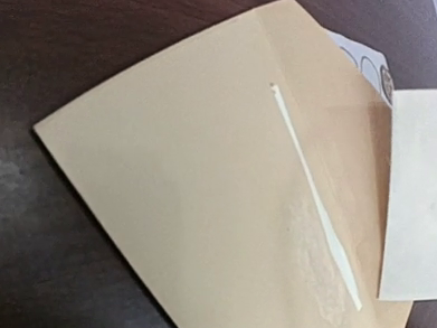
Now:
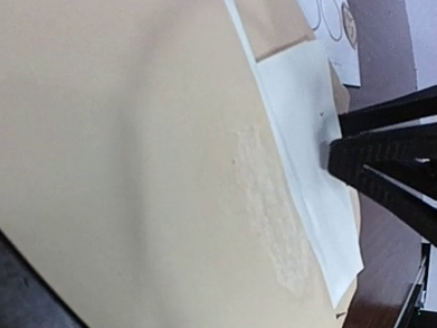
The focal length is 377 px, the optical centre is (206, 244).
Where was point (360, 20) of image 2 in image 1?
[399, 75]
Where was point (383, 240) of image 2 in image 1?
hidden
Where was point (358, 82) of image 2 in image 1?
hidden
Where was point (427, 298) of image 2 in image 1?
out of view
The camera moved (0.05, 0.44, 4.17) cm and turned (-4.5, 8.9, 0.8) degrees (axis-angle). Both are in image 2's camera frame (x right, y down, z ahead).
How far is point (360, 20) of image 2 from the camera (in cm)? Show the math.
Same point in image 1: (399, 75)
Lens distortion: too large to triangulate
Depth by eye: about 23.7 cm
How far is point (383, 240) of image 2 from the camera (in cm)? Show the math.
Same point in image 1: hidden, so can't triangulate
Depth by eye: about 30.0 cm
